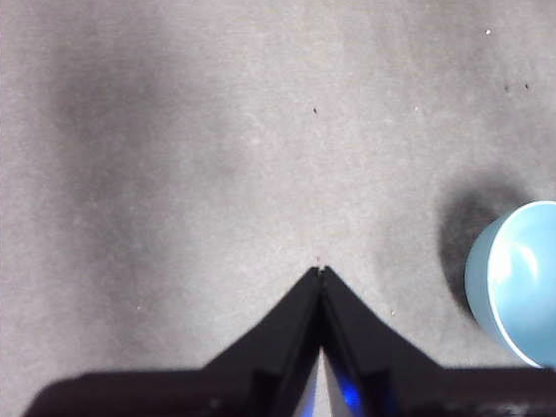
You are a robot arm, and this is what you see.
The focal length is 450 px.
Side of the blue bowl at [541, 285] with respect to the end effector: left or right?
right
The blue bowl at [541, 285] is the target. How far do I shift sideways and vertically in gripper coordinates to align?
7.0 inches to the right / 5.1 inches down
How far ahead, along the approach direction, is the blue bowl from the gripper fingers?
8.3 inches
